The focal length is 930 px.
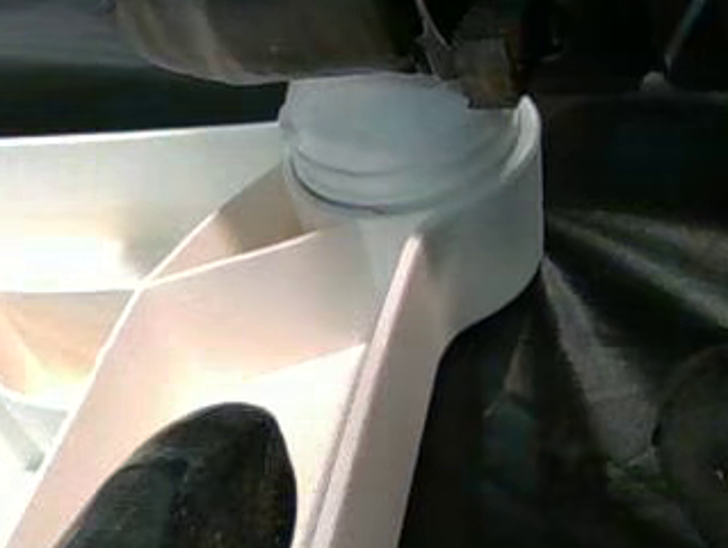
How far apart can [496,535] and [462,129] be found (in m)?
0.078

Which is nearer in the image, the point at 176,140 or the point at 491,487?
the point at 491,487

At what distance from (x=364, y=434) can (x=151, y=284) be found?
71mm

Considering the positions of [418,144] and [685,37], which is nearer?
[685,37]

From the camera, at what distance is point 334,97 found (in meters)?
0.180

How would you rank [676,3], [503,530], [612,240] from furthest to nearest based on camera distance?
[612,240] → [503,530] → [676,3]

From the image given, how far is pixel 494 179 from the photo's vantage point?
193 mm

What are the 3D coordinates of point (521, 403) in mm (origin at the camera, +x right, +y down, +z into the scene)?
(32, 27, 187)

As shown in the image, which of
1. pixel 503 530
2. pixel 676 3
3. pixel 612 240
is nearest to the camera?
pixel 676 3

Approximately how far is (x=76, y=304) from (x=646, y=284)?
0.426 ft

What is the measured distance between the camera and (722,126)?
0.231 metres

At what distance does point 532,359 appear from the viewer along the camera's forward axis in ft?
0.640

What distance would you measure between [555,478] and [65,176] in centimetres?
14.5

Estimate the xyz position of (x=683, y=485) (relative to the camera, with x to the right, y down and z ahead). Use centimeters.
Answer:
(3.5, 2.4, 10.0)

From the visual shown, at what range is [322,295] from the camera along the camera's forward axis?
0.649ft

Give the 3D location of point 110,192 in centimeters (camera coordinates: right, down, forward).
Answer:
(-6.4, -2.0, 23.7)

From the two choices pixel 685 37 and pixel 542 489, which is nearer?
pixel 685 37

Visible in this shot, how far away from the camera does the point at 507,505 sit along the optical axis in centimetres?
16.9

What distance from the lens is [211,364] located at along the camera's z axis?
20.2cm

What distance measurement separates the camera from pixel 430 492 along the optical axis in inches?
6.88

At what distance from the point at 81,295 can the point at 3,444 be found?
0.037m

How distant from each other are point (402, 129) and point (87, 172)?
0.096 m

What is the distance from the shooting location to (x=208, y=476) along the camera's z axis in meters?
0.079
